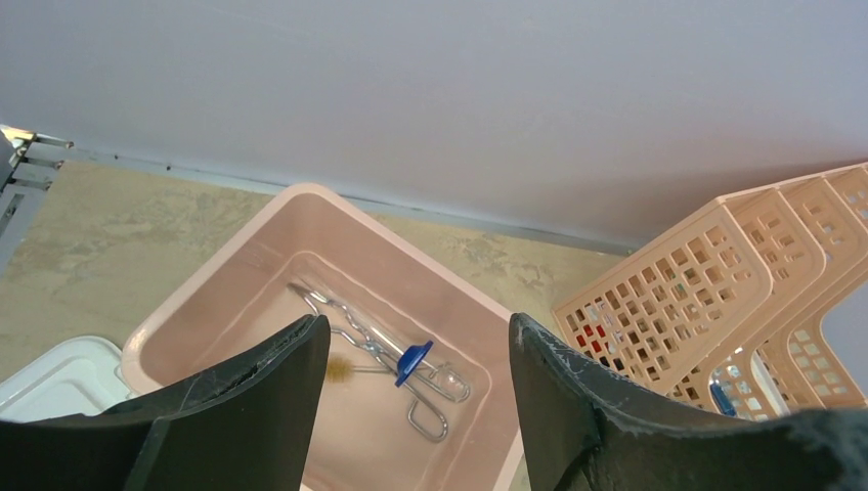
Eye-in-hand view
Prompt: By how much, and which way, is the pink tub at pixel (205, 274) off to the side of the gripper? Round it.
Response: Should be 17 cm to the left.

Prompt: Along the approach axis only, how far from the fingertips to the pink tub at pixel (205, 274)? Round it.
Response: 13 cm ahead.

